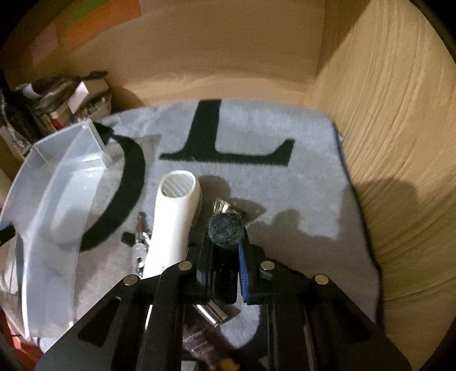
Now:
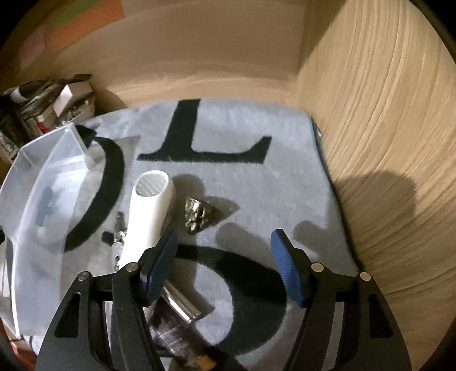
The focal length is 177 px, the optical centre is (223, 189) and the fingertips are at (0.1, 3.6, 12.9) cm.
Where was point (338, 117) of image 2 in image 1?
[360, 121]
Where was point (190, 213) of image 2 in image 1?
[218, 215]
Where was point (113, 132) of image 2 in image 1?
[131, 130]
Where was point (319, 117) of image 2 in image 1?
[341, 120]
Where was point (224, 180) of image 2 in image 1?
[249, 182]
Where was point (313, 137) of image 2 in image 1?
[335, 142]
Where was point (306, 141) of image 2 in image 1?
[328, 145]
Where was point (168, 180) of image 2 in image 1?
[195, 181]
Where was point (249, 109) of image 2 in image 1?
[271, 111]
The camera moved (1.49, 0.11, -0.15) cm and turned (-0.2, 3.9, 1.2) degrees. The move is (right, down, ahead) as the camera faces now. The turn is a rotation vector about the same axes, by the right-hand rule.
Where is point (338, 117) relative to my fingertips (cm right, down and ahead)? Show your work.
Match in image 1: (360, 121)
Lens distortion: too large to triangulate
Depth ~ 16.3 cm
Right of the camera ~ 13.6 cm
Down from the camera ~ -8.5 cm
Offset = (right, down, depth) - fingertips = (13.6, -8.5, 16.3) - (0.1, 3.6, 12.9) = (13.5, -12.1, 3.4) cm
Between the fingers? no
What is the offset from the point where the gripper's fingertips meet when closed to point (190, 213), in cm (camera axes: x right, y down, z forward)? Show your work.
Match in image 1: (218, 215)
Lens distortion: small
Without the rotation = (218, 215) rotated by (0.2, -3.9, -1.2) degrees = (206, 215)
Shift in x = 206 - 190 = 16 px
Pixels from centre = 206 - 223 = -17 px
Depth = (focal length * move right - pixels from centre * move ahead) / shift = (177 * 1.49 - (-17) * (-0.15)) / 16 = (263.73 - 2.55) / 16 = 261.18 / 16 = 16.3 cm
Right of the camera = (x - centre x) * depth / focal length = (190 - 223) * 16.3 / 177 = -3.0 cm
Down from the camera = (y - centre y) * depth / focal length = (213 - 189) * 16.3 / 177 = 2.2 cm
Offset = (right, down, depth) - fingertips = (-3.0, 2.2, 16.3) - (0.1, 3.6, 12.9) = (-3.1, -1.4, 3.4) cm
Between the fingers? no
